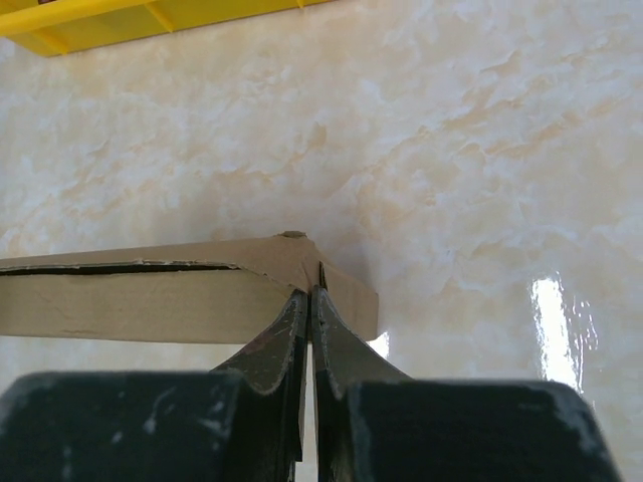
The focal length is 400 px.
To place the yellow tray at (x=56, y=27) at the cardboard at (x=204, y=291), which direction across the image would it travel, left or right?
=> right
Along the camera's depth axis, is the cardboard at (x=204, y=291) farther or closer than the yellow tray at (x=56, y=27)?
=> closer
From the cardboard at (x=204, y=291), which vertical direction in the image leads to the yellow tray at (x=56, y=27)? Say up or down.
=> up
